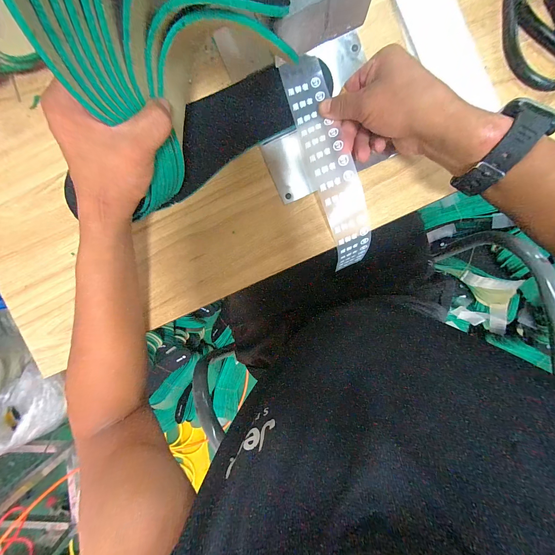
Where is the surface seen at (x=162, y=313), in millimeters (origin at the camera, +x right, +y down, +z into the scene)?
(-141, 44, 297)

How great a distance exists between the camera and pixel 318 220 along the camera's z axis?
0.932ft

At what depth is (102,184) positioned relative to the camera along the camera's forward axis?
0.604ft

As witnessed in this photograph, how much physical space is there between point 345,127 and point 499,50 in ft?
0.601

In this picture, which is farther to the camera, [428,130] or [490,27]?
[490,27]

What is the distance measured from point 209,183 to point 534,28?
379 millimetres

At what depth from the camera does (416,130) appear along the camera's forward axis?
205mm

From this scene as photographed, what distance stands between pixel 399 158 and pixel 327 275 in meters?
0.262

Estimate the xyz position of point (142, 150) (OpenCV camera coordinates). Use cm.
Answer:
(-10.1, -9.4, 18.1)

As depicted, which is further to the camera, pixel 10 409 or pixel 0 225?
pixel 10 409

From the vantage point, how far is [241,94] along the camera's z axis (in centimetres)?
27.2

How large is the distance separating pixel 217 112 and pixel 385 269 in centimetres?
37.2

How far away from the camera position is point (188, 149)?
27.4 cm

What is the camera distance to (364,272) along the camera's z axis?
0.473 m

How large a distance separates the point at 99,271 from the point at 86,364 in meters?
0.099

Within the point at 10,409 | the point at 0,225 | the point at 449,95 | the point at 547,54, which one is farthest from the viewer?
the point at 10,409

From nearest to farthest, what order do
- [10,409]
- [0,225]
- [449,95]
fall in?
[449,95] < [0,225] < [10,409]

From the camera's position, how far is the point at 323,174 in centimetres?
26.1

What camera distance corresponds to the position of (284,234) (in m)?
0.288

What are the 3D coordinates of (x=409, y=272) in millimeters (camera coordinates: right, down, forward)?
(245, -9, 450)

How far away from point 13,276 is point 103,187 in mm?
234

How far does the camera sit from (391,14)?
257 mm
